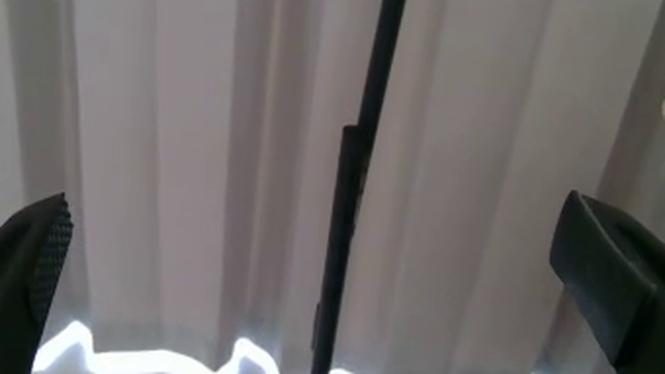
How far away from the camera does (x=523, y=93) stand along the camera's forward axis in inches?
42.43

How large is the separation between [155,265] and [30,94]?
0.385 meters

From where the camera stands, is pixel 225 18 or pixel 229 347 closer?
pixel 225 18

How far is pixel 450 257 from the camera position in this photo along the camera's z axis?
121.3 cm

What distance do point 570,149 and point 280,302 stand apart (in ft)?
1.950

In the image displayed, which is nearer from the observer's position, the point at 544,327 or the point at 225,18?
the point at 225,18

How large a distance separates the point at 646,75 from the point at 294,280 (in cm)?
68.9

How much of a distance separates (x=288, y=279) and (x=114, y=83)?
1.608ft

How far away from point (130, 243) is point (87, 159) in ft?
0.598

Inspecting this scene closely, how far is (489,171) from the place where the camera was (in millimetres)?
1137

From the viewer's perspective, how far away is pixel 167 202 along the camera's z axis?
113.0 cm

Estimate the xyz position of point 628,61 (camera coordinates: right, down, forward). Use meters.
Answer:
(0.451, -0.191, 1.055)

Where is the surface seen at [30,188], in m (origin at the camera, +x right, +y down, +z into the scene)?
(-0.541, 0.002, 1.087)

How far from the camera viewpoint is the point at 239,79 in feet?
3.443

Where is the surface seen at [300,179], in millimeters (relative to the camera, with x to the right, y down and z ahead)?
(-62, -13, 1153)

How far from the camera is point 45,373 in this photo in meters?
1.209

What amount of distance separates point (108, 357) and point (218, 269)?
0.317 m

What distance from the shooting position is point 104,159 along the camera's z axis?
1082 millimetres

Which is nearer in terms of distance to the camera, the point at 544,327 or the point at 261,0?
the point at 261,0

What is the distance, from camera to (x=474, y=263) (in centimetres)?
122.2

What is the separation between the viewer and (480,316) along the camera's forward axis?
128.1 centimetres
